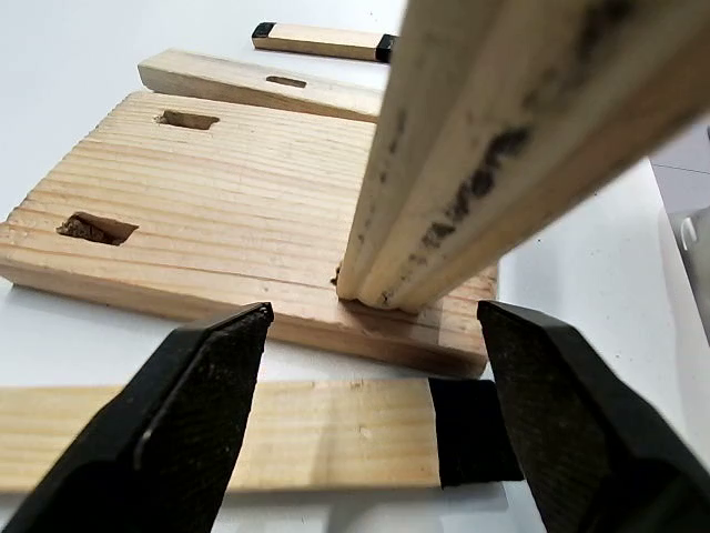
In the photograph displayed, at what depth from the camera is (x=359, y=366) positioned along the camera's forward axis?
145 mm

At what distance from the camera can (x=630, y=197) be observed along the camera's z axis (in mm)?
223

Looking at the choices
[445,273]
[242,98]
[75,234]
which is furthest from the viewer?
[242,98]

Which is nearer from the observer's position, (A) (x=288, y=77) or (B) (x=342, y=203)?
(B) (x=342, y=203)

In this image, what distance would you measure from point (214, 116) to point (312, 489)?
0.670 feet

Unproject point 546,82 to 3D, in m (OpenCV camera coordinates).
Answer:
(0.025, -0.028, 0.046)

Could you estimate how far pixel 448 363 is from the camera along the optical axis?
133 mm

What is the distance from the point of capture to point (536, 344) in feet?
0.226

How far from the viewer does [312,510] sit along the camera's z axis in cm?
11.8

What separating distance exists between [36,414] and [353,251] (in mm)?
124

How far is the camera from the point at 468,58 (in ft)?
0.162

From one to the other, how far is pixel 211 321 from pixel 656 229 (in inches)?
10.13

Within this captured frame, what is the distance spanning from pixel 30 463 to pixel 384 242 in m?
0.135

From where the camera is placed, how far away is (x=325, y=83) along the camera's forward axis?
23.0 cm

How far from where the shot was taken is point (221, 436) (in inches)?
2.76

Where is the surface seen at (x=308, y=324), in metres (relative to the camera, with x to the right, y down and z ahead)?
(-0.022, 0.014, 0.132)

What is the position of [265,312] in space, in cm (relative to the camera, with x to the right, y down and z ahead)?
(-2.8, 0.7, 9.4)

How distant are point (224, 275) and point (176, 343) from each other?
0.252 feet

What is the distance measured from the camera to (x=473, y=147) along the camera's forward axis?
5.9 cm

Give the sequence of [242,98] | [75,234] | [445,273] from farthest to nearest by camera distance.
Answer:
[242,98] > [75,234] > [445,273]

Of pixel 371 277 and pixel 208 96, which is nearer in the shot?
pixel 371 277

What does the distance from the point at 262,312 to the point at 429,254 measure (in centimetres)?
4.8
